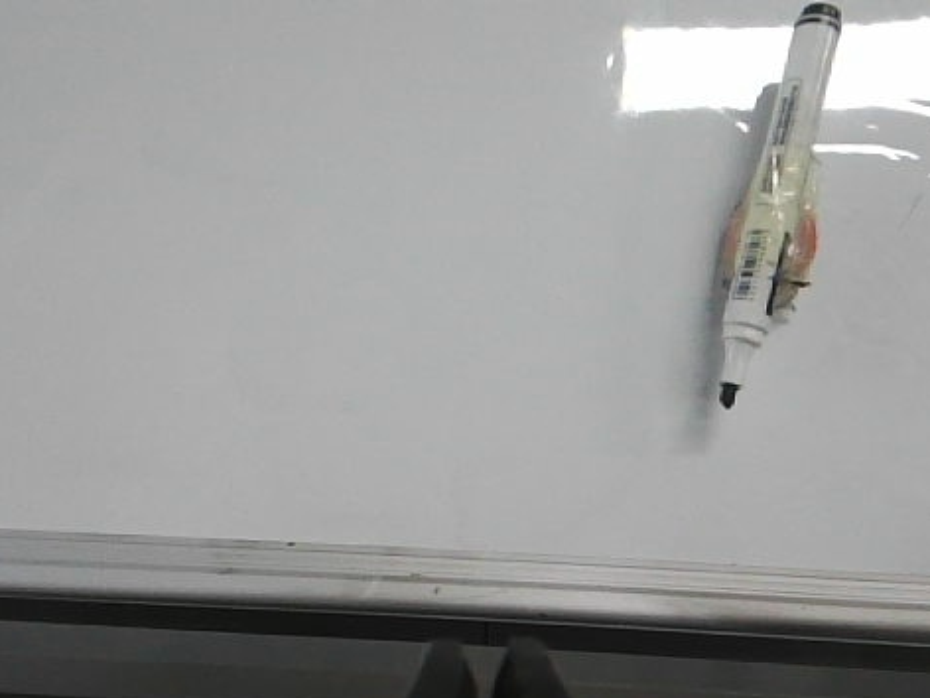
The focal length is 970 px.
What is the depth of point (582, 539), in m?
0.312
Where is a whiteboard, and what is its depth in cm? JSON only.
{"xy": [347, 271], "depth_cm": 32.9}
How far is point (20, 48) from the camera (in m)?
0.345
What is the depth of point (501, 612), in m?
0.305
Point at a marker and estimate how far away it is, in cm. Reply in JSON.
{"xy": [771, 235], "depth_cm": 30.8}
